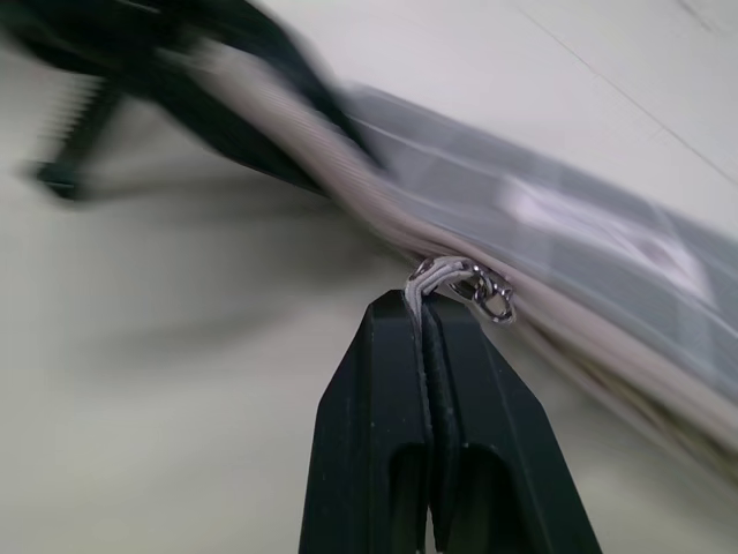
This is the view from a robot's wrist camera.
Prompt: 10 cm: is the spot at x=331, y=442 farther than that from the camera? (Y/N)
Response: N

